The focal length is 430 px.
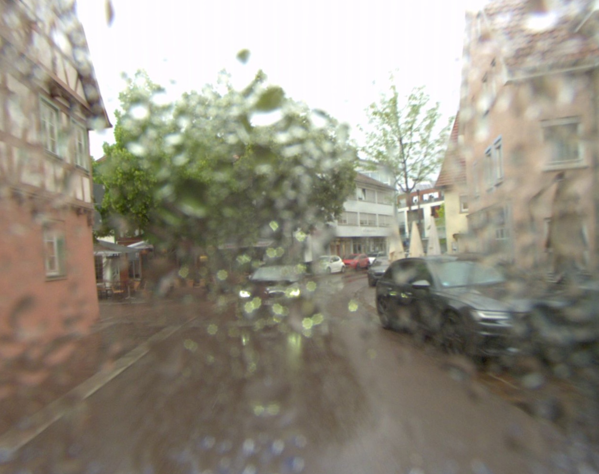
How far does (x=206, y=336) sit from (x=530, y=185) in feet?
32.8

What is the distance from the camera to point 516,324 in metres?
5.46

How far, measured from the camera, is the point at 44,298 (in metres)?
8.39

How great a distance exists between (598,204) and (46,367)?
1386cm

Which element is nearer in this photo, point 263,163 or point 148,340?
point 148,340

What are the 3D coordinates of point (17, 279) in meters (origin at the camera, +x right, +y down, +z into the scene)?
(-5.17, 0.78, 7.49)

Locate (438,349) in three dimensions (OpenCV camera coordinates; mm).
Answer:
(2048, 1692, 6622)

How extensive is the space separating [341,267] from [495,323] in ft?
100.0

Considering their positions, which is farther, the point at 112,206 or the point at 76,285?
the point at 112,206

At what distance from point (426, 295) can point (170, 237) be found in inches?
629

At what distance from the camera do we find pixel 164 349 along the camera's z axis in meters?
8.04

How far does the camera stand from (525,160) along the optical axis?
13111 millimetres

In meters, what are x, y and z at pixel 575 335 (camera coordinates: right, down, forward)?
(2.39, 0.87, 3.98)

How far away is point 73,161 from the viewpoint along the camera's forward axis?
10.4m

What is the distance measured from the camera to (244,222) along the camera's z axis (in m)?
21.2

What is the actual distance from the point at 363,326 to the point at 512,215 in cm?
660

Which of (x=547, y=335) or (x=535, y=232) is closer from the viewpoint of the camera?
(x=547, y=335)

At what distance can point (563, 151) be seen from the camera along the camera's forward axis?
13272 mm

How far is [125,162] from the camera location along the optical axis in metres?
16.5

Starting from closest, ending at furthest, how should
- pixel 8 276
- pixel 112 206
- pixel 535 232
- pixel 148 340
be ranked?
1. pixel 8 276
2. pixel 148 340
3. pixel 535 232
4. pixel 112 206

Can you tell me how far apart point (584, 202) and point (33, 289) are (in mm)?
13968

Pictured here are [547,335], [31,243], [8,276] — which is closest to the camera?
[547,335]

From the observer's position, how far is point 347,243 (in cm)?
4671
